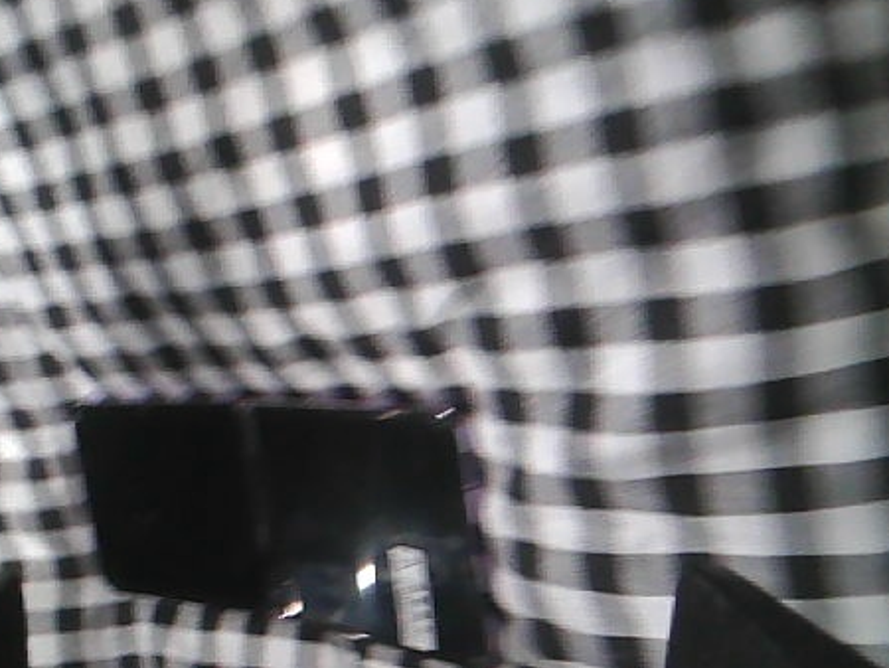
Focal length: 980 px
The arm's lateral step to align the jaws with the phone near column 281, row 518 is two centimetres to the left.
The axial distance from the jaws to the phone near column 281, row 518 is seventeen centimetres.
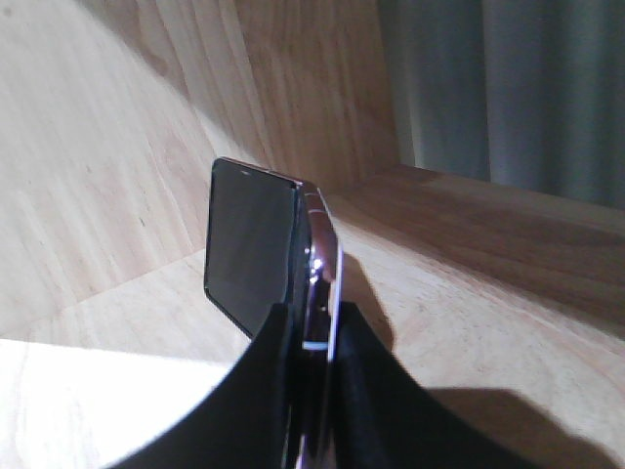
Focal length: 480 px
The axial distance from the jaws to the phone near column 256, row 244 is nine centimetres.
